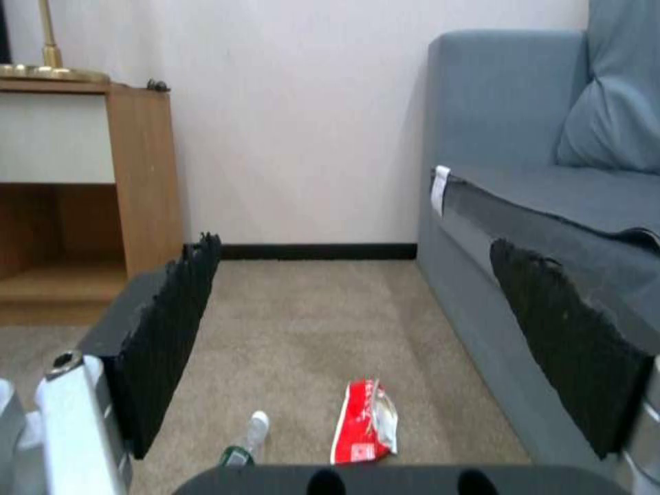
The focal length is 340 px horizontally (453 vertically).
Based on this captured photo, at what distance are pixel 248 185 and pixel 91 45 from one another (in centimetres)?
59.7

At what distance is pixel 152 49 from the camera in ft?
3.578

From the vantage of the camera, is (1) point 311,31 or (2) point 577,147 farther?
(1) point 311,31

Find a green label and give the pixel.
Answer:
[236,456]

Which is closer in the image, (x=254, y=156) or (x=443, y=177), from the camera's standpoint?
(x=443, y=177)

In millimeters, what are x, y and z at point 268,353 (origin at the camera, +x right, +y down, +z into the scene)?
(-145, 185, 773)

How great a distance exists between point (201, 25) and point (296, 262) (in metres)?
0.667

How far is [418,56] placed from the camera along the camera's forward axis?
1.115 meters

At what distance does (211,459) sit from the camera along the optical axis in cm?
53.6

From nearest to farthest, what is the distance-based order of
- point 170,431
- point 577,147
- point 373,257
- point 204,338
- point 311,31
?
point 170,431, point 204,338, point 577,147, point 311,31, point 373,257

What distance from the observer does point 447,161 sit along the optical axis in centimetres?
102.2

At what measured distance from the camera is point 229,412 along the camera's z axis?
620 mm

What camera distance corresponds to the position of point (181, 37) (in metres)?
1.087

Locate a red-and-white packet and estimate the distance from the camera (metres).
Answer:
(364,430), 0.568 metres

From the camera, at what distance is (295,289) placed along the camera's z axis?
1.046m

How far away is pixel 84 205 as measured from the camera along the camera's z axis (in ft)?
3.549

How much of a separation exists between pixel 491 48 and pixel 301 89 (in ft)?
1.941

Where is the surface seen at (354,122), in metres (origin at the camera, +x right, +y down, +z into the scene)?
(0.080, -0.324, 1.154)

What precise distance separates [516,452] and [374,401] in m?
0.243
